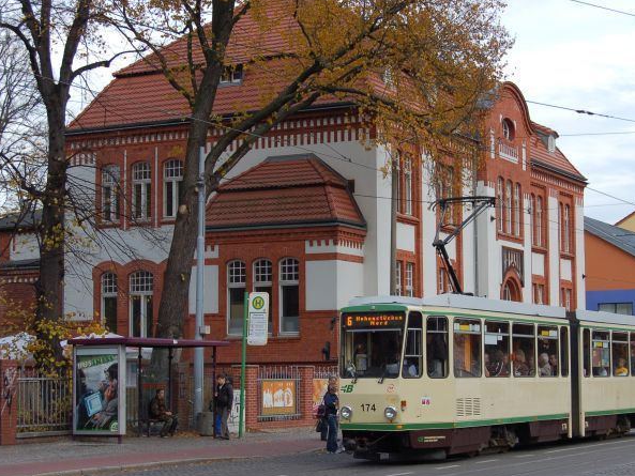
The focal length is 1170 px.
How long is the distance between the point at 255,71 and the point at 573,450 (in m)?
14.6

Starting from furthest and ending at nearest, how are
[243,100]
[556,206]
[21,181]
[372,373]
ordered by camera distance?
[556,206] → [243,100] → [21,181] → [372,373]

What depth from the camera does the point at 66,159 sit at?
29603 millimetres

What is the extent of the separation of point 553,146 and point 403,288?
1747 centimetres

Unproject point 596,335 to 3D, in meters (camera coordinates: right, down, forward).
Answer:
(6.95, 2.42, 28.91)

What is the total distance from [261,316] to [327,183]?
11786 mm

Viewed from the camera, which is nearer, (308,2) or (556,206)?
(308,2)

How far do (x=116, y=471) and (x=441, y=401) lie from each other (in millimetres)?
6266

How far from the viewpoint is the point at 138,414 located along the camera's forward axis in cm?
2926

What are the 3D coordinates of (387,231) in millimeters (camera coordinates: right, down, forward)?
(2431, -224, 40728)

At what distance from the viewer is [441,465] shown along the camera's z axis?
2232 cm

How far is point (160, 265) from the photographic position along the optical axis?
145ft

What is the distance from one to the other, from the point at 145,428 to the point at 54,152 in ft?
24.6

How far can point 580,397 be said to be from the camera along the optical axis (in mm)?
27869

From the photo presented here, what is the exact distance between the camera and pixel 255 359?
4008 cm

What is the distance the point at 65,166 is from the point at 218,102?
15.0m

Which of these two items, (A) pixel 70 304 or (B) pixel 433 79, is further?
(A) pixel 70 304

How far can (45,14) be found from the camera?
29.5 meters

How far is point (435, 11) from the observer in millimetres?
31092

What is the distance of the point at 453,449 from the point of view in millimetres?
22972

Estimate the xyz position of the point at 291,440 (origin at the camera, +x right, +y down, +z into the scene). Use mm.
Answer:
(-651, 5126, 29520)

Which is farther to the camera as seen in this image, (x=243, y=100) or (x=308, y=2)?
(x=243, y=100)

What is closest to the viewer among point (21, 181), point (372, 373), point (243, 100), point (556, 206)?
point (372, 373)
